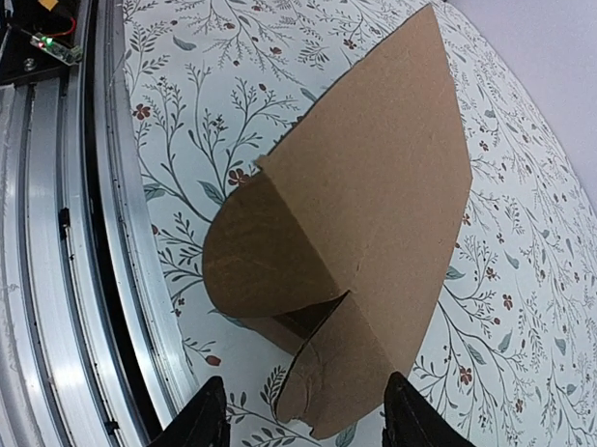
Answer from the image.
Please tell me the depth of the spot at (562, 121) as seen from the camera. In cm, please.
About 48.6 centimeters from the camera.

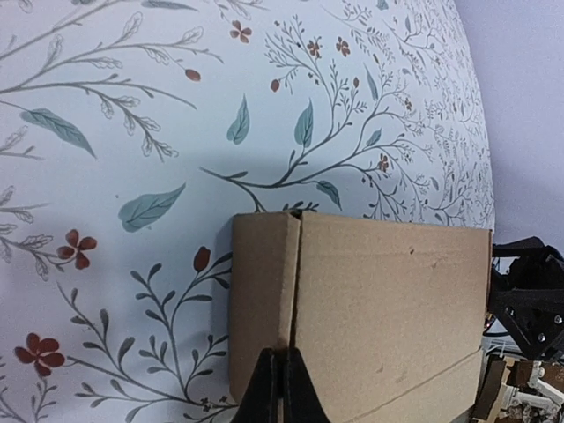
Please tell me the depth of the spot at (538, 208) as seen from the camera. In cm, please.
About 50.7 centimeters from the camera.

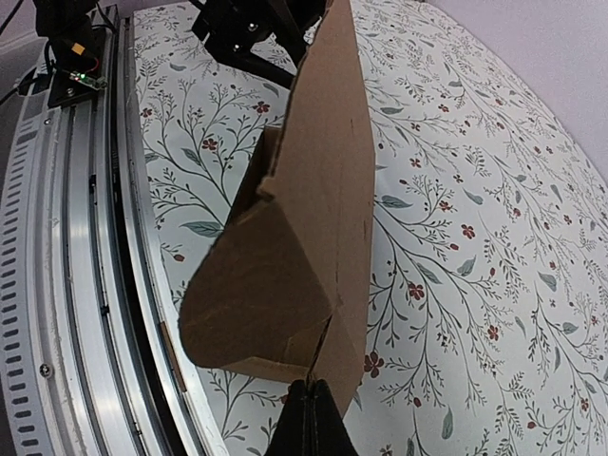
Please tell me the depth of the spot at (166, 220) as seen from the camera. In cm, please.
About 25.4 centimeters from the camera.

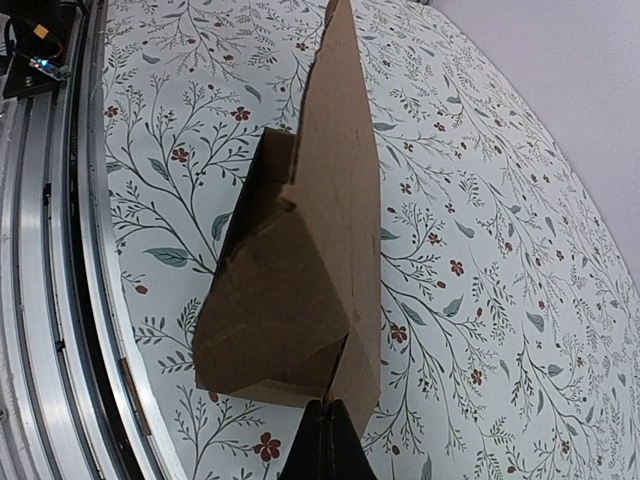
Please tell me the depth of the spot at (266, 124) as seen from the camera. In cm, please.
About 31.5 centimeters from the camera.

